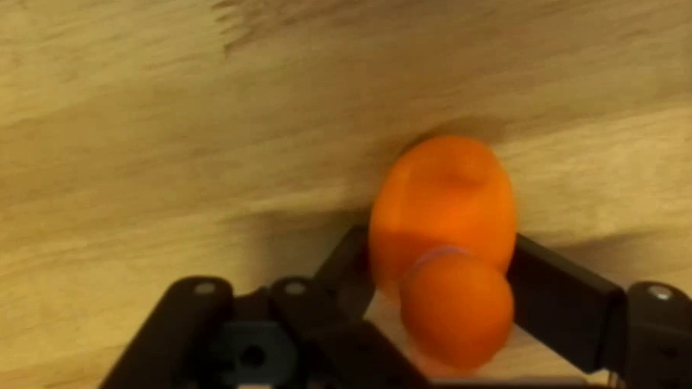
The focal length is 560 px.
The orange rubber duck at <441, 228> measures 3.6 centimetres across.
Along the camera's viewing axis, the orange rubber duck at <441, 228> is 13.7 centimetres out.
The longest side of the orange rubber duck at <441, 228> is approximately 5.6 centimetres.
